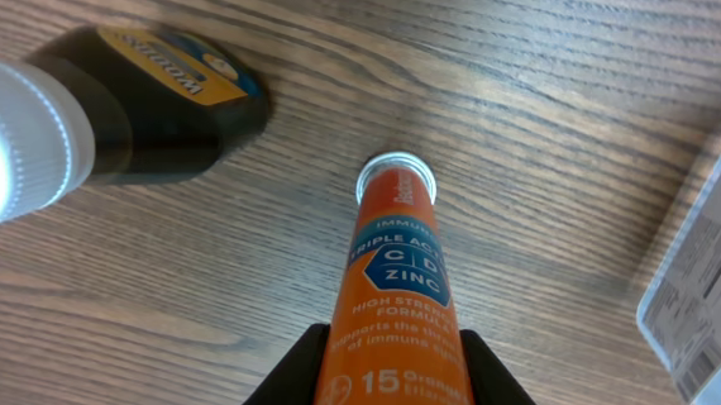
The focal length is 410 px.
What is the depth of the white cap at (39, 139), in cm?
8.0
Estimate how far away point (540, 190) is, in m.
0.180
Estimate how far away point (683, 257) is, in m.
0.172
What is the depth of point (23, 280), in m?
0.215
